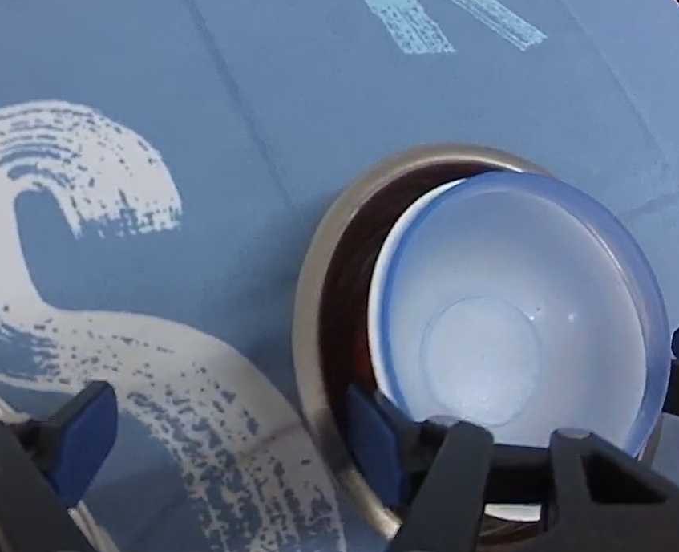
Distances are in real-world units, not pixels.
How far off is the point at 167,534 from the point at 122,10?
0.719 ft

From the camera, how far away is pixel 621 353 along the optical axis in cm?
18.0

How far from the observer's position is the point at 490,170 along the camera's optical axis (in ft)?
0.651

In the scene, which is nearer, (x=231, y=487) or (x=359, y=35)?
(x=231, y=487)

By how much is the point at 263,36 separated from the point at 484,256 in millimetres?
150

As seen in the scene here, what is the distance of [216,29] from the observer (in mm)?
252

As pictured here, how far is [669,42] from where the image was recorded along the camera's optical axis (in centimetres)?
40.6

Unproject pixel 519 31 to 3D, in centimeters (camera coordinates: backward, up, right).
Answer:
(-32.9, 14.4, 11.2)

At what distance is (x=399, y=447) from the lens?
0.361 feet

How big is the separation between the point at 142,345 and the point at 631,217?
0.256 meters

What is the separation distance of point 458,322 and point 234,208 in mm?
93

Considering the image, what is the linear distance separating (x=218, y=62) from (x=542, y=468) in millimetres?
215

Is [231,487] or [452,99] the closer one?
[231,487]

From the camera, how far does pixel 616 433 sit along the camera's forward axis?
16.9 cm

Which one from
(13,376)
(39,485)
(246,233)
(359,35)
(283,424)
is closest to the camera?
(39,485)

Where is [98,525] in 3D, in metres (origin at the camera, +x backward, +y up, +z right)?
(-0.163, -0.078, -0.072)

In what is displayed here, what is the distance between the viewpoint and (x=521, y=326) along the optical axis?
7.43 inches

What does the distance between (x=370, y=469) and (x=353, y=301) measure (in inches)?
2.25

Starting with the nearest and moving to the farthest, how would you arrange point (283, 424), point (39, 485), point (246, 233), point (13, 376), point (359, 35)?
point (39, 485)
point (13, 376)
point (283, 424)
point (246, 233)
point (359, 35)

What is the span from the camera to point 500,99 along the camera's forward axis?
0.296 metres

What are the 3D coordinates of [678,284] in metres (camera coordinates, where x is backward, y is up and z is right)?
(-0.295, -0.007, 0.190)

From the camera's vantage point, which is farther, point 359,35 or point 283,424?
point 359,35

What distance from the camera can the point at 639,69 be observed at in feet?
1.201
